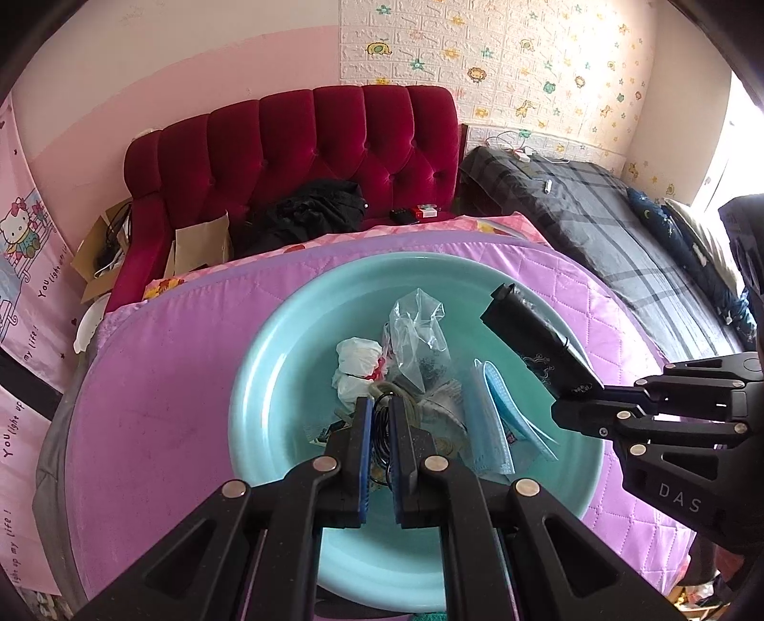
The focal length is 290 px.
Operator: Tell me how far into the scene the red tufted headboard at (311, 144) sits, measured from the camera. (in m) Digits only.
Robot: 0.822
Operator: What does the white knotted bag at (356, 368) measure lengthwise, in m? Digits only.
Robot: 0.062
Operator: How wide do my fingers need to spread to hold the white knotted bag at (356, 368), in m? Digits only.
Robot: 0.032
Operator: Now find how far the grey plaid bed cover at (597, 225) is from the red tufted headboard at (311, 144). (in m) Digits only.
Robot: 1.128
